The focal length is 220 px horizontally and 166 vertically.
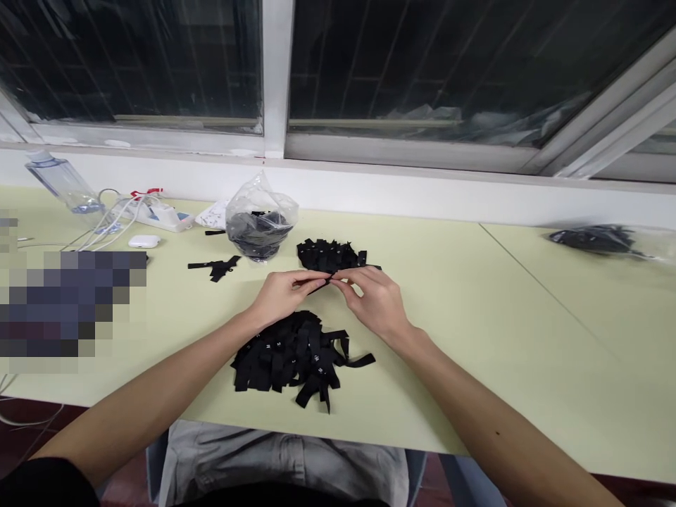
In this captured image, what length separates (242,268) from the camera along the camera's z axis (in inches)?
16.15

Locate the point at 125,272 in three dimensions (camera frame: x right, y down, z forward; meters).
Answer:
(-0.416, 0.052, 0.348)

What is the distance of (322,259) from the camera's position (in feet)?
1.514

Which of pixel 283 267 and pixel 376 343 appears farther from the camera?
pixel 283 267

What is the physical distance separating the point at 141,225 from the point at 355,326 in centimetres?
55.8

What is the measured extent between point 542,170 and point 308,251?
26.36 inches

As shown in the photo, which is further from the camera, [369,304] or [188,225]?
[188,225]

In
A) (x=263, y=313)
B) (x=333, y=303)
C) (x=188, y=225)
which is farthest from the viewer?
(x=188, y=225)

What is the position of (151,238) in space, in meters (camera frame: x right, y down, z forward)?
(-0.404, -0.042, 0.397)

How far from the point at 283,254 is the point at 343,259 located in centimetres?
12.6

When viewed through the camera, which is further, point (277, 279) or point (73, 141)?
point (73, 141)

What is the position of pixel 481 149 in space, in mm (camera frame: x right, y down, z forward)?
(340, -342, 644)

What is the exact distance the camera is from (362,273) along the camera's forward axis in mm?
331

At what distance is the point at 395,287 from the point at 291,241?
0.270 meters

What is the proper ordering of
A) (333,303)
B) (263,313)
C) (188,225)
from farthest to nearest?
1. (188,225)
2. (333,303)
3. (263,313)

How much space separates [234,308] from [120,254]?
26.9 cm

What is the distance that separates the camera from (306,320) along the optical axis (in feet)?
1.138

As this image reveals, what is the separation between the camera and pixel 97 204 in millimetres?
354

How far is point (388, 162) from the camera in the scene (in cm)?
63.8

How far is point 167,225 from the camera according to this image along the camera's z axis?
42.1 cm

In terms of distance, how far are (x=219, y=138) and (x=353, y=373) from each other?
2.263ft

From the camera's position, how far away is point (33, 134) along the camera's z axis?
0.382m

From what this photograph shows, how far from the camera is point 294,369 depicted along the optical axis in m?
0.299
